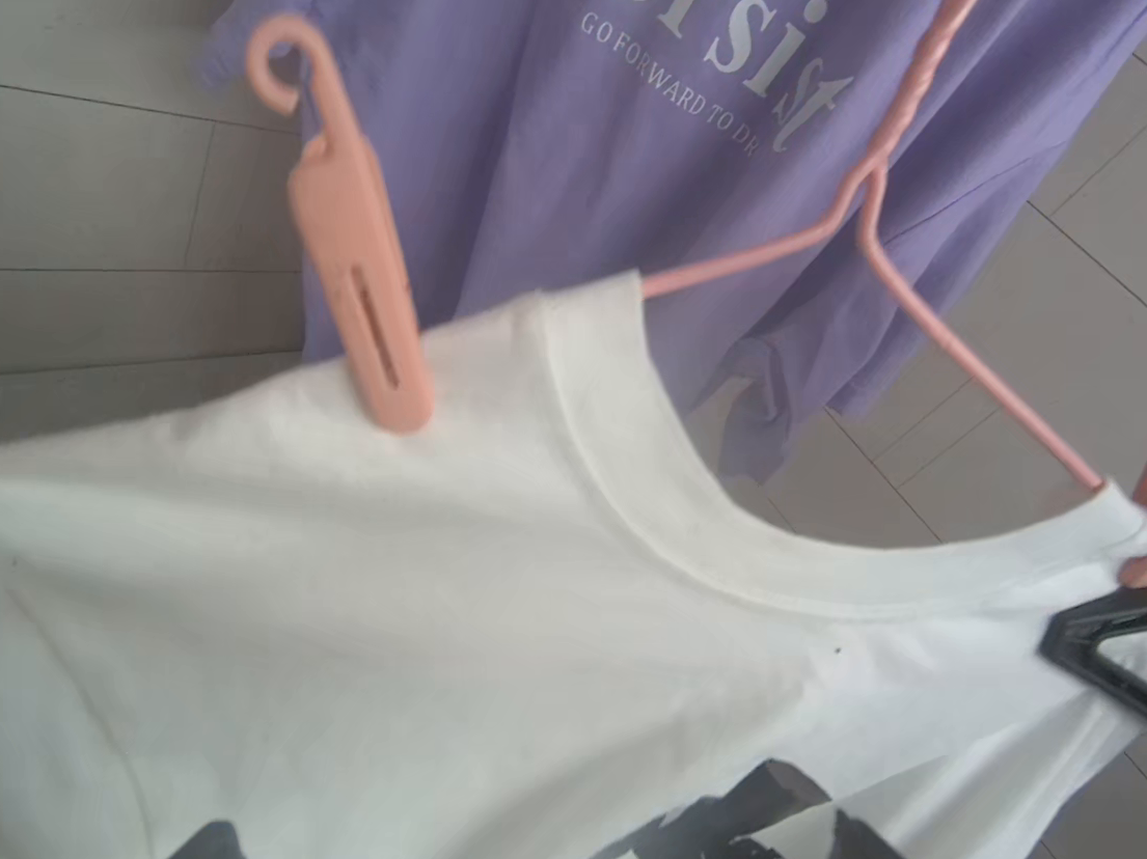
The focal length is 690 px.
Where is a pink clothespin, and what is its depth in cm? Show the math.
Pixel: (343, 214)
Edge pixels: (301, 237), (390, 208)
Size in pixels = sqrt((390 - 301)^2 + (237 - 208)^2) = 94 px
True size ≈ 1.8 cm
Depth = focal length * true size / size in pixels = 690 * 1.8 / 94 = 13.2 cm
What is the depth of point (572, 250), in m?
0.424
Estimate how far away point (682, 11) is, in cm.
35.0
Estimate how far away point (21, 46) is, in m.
0.392
